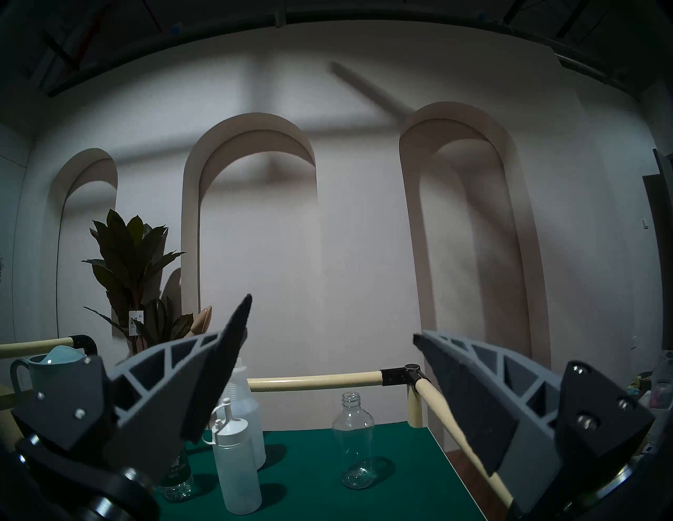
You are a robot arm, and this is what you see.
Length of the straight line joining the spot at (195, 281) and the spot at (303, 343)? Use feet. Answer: 2.5 feet.
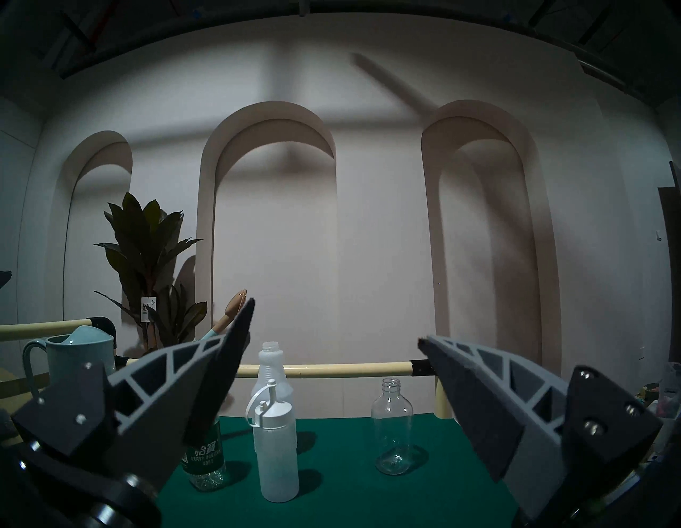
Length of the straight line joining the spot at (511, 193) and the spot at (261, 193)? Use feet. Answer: 5.4 feet.
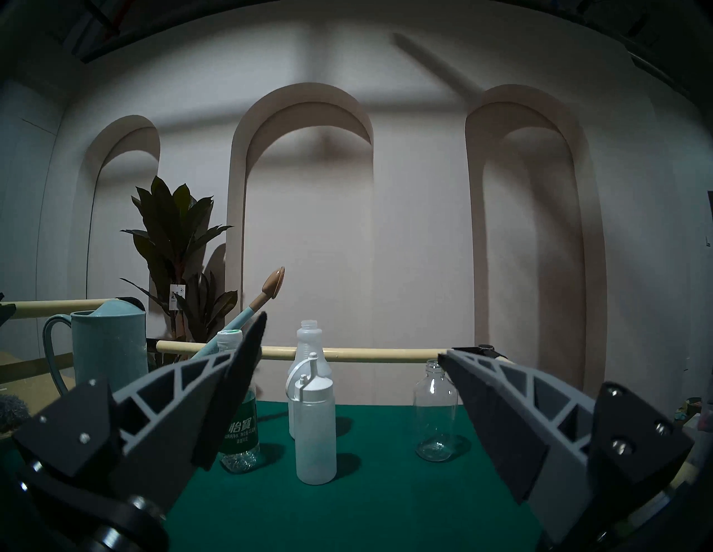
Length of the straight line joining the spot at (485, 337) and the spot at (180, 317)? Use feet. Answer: 5.4 feet.
